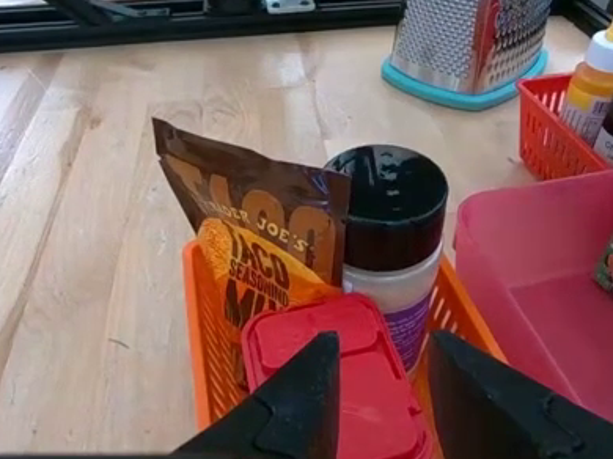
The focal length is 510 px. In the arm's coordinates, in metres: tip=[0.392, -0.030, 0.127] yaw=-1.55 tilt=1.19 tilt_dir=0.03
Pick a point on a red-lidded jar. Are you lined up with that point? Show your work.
Red-lidded jar: pixel (384, 444)
Going straight down, the gripper lands at: (375, 449)
Error right in the picture ≈ 0.003 m
Error up in the picture ≈ 0.001 m
Picture right, in the arm's axes = (cos(yaw), sin(yaw)) = (cos(-1.55), sin(-1.55)) = (0.021, -1.000)
Picture up, in the arm's axes = (-sin(yaw), cos(yaw)) = (1.000, 0.021)
Move = error right × picture right + error up × picture up = 0.003 × (0.021, -1.000) + 0.001 × (1.000, 0.021) = (0.001, -0.003) m
New position = tip + move = (0.392, -0.030) + (0.001, -0.003) = (0.393, -0.033) m
Length of the move = √(0.001² + (-0.003)²) = 0.003 m
Lined up (within 0.02 m)? 0.003 < 0.02, so yes
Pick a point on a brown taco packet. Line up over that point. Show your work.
Brown taco packet: pixel (264, 205)
Going straight down, the gripper lands at: (375, 449)
Error right in the picture ≈ -0.034 m
Error up in the picture ≈ 0.070 m
Picture right, in the arm's axes = (cos(yaw), sin(yaw)) = (cos(-1.55), sin(-1.55)) = (0.021, -1.000)
Picture up, in the arm's axes = (-sin(yaw), cos(yaw)) = (1.000, 0.021)
Move = error right × picture right + error up × picture up = -0.034 × (0.021, -1.000) + 0.070 × (1.000, 0.021) = (0.069, 0.035) m
New position = tip + move = (0.392, -0.030) + (0.069, 0.035) = (0.461, 0.005) m
Length of the move = √(0.069² + 0.035²) = 0.077 m
Lined up before moving (within 0.02 m)? 0.077 ≥ 0.02, so no
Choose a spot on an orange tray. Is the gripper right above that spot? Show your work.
Orange tray: pixel (453, 316)
Going straight down, the gripper lands at: (375, 449)
Error right in the picture ≈ 0.040 m
Error up in the picture ≈ 0.078 m
Picture right, in the arm's axes = (cos(yaw), sin(yaw)) = (cos(-1.55), sin(-1.55)) = (0.021, -1.000)
Picture up, in the arm's axes = (-sin(yaw), cos(yaw)) = (1.000, 0.021)
Move = error right × picture right + error up × picture up = 0.040 × (0.021, -1.000) + 0.078 × (1.000, 0.021) = (0.079, -0.038) m
New position = tip + move = (0.392, -0.030) + (0.079, -0.038) = (0.471, -0.068) m
Length of the move = √(0.079² + (-0.038)²) = 0.088 m
Lined up (within 0.02 m)? 0.088 ≥ 0.02, so no
